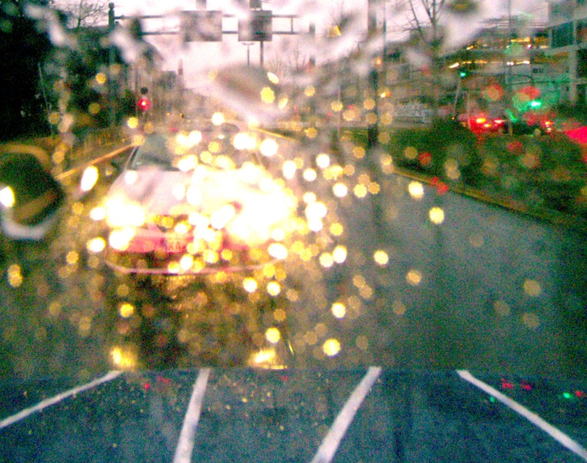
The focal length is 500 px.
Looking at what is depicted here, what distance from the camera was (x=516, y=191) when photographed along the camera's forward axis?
982 cm

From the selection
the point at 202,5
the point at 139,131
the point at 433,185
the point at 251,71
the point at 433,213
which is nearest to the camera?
the point at 433,213

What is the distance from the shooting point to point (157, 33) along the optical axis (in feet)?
82.3

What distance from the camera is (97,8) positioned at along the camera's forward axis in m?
25.8

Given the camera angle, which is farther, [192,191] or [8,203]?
[8,203]

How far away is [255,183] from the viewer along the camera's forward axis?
539 centimetres

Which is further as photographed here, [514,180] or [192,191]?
[514,180]

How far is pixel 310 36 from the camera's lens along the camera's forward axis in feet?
86.9

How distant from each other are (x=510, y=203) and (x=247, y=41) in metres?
21.2

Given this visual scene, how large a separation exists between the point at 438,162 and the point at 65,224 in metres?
9.55

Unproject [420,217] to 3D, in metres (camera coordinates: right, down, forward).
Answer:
(1.83, -0.25, 8.17)

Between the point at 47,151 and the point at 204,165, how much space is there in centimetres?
905

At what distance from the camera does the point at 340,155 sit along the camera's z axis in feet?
57.0

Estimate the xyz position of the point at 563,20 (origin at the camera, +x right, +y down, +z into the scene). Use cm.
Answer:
(2973, -2370, 5861)

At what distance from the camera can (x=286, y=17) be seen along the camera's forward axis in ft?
85.7

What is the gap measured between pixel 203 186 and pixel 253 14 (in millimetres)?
23857

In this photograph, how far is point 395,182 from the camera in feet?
38.3

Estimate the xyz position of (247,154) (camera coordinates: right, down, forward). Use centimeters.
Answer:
(-57, -90, 591)

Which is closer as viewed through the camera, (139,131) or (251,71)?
(139,131)

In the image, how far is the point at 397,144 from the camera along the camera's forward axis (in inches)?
872

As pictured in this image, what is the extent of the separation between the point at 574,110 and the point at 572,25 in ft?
30.3

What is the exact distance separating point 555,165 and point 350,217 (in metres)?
8.31

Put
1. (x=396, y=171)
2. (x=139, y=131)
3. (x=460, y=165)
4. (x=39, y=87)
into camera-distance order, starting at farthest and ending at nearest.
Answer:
(x=139, y=131) > (x=39, y=87) > (x=460, y=165) > (x=396, y=171)
